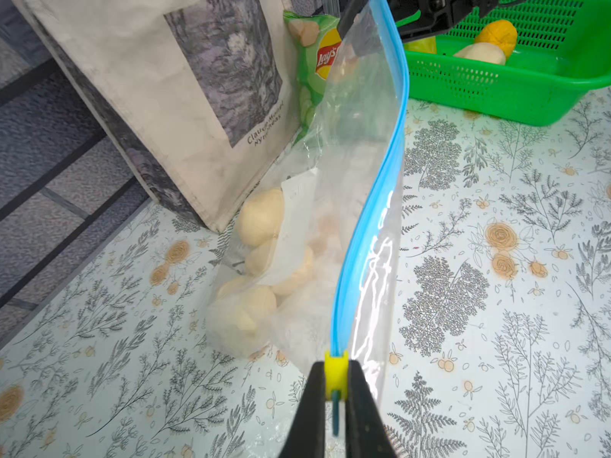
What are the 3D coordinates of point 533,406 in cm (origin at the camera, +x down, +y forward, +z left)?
(16.7, 23.7, -23.0)

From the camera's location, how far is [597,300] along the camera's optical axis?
0.262 metres

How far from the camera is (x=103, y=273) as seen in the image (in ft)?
1.484

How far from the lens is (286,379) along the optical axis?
0.309 m

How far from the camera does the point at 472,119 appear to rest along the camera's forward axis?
1.417ft

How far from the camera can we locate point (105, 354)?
0.382 m

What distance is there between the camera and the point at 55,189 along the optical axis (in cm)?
43.8

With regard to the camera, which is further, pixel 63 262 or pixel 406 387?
pixel 63 262

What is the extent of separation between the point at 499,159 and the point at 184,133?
18.25 inches

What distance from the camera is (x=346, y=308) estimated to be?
8.9cm

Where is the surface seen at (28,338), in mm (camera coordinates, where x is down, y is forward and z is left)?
(150, 425, 403)

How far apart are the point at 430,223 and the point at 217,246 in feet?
1.079

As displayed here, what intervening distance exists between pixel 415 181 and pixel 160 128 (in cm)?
35.8

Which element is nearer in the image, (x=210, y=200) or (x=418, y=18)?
(x=418, y=18)

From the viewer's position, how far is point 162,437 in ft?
1.027

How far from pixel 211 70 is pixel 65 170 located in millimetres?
294

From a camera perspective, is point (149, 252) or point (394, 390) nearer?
point (394, 390)
